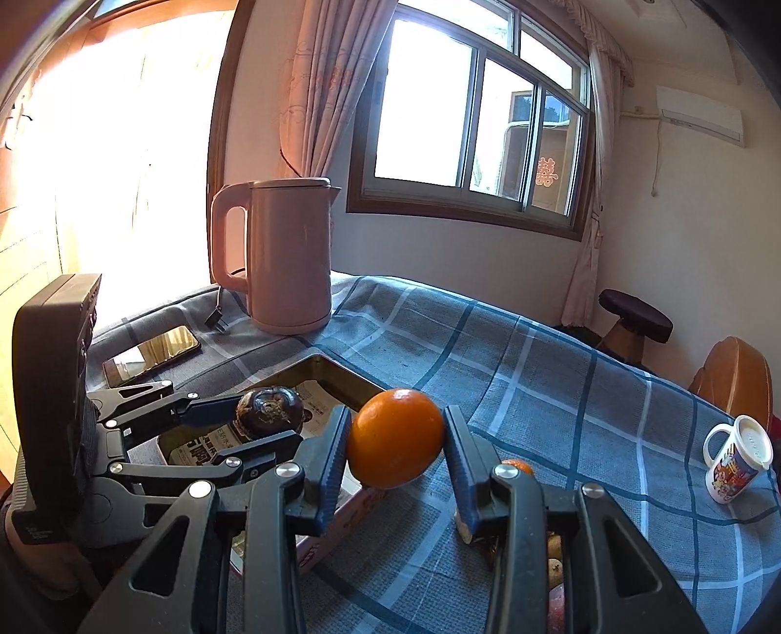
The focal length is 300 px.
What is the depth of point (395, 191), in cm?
122.0
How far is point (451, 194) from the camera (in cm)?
135.6
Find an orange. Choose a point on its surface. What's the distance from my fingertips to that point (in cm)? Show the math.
Where the fingertips would meet: at (396, 418), depth ≈ 12.9 cm
Orange: at (396, 438), depth ≈ 9.9 cm
Forward = object depth - fingertip depth = 9.9 - 12.9 = -3.0 cm
Right of the fingertips ≈ 0.0 cm
Down from the fingertips ≈ -0.1 cm
Distance = sqrt(forward^2 + right^2 + down^2) = sqrt((-3.0)^2 + 0.0^2 + (-0.1)^2) = 3.0 cm
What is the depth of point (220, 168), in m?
0.808
